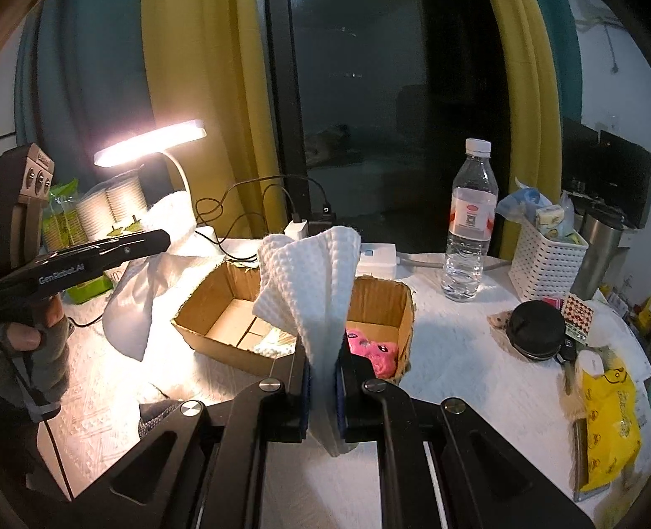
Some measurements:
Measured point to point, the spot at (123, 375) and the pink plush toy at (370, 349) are 34cm apart.
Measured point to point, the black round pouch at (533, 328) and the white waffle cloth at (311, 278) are 29cm apart.
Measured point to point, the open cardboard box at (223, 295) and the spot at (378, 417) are 33cm apart.
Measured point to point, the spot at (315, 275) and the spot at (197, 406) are 7cm apart.
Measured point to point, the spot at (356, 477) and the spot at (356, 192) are 79cm apart.
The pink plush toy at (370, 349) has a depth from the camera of 25cm.
